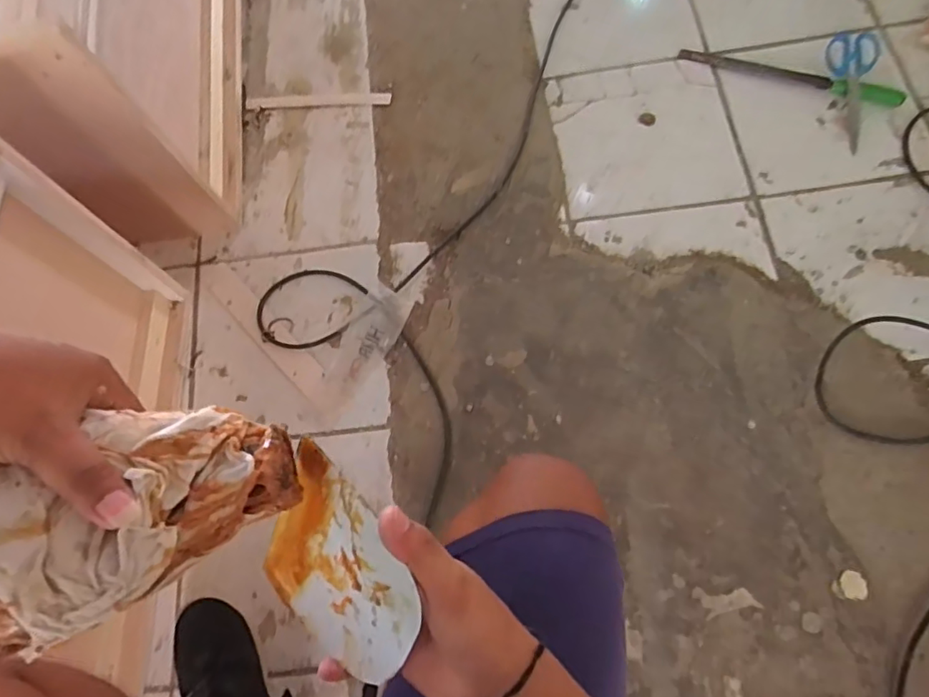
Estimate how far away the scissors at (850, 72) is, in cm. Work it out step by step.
Edge pixels: (876, 37), (850, 151)
Real size parallel to the image plane ≈ 19.8 cm
Size in pixels = √((876 − 850)² + (151 − 37)²) = 117 px
Focal length ≈ 560 px
Distance from the camera = focal length × real size / size in pixels = 560 × 19.8 / 117 = 94.8 cm
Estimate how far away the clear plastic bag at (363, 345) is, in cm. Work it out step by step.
Edge pixels: (398, 295), (319, 409)
Real size parallel to the image plane ≈ 20.7 cm
Size in pixels = √((398 − 319)² + (409 − 295)²) = 139 px
Distance from the camera = focal length × real size / size in pixels = 560 × 20.7 / 139 = 83.4 cm
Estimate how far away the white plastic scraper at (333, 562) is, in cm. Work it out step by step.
Edge pixels: (301, 438), (382, 684)
Real size parallel to the image plane ≈ 15.6 cm
Size in pixels = √((382 − 301)² + (684 − 438)²) = 259 px
Distance from the camera = focal length × real size / size in pixels = 560 × 15.6 / 259 = 33.7 cm
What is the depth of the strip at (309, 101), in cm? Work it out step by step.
Edge pixels: (245, 104), (391, 98)
Real size parallel to the image plane ≈ 26.6 cm
Size in pixels = √((391 − 245)² + (104 − 98)²) = 146 px
Distance from the camera = focal length × real size / size in pixels = 560 × 26.6 / 146 = 102.0 cm
